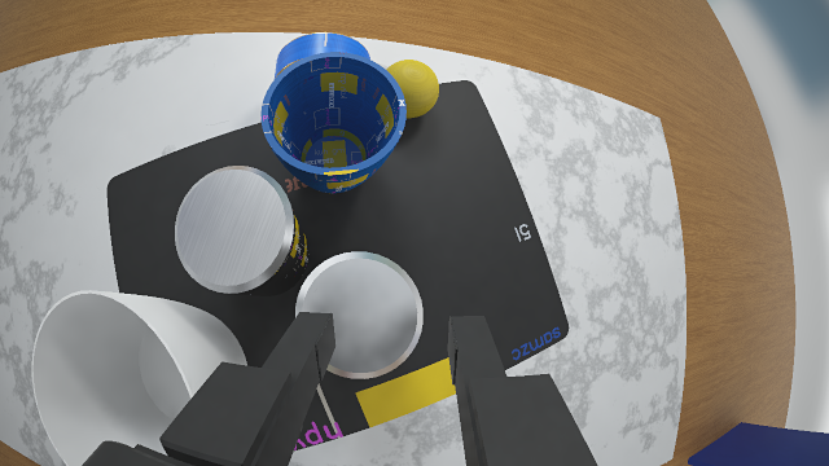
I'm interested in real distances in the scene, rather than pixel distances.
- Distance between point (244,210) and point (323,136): 0.149m
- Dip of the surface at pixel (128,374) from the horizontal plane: 82 deg
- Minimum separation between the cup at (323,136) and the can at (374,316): 0.051m
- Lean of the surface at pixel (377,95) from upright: 7 deg
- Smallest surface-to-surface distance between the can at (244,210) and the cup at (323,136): 0.015m
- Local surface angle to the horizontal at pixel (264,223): 0 deg
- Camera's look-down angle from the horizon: 73 deg
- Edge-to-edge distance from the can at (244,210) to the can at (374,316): 0.017m
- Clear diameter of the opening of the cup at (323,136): 0.088m
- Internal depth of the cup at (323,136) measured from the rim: 0.093m
